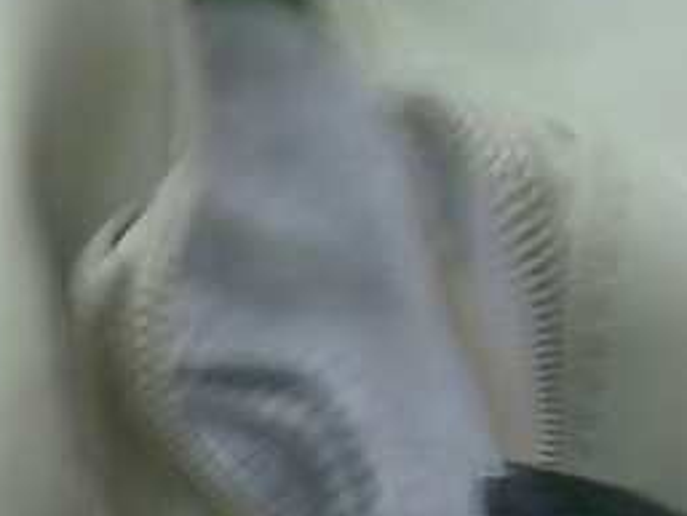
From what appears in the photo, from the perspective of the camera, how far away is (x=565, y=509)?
0.289 ft

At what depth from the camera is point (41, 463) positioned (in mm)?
77

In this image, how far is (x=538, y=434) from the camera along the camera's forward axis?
113 mm

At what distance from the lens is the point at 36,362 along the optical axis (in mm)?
79

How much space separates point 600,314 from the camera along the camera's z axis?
0.116 metres

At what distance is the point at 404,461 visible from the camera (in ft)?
0.338
